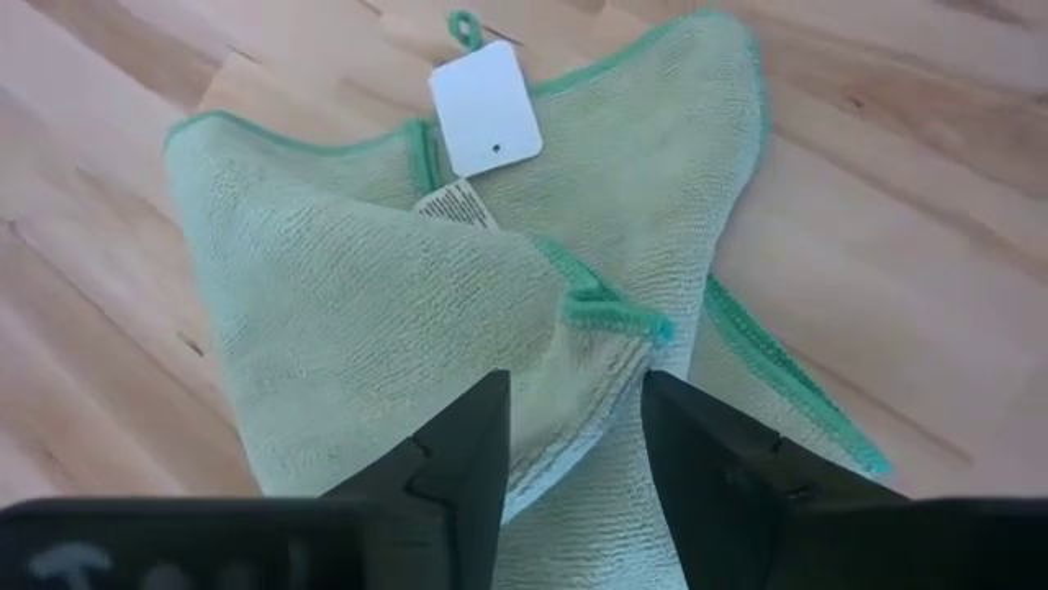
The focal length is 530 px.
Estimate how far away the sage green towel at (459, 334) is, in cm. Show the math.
Physical size ≈ 16.1 cm
Endpoints: (228, 397), (710, 267)
Apparent size = √((710 - 228)² + (397 - 267)²) = 499 px
Depth = focal length · physical size / apparent size = 530 · 16.1 / 499 = 17.1 cm
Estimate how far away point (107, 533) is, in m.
0.035
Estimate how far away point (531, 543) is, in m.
0.144
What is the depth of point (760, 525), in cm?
6.2
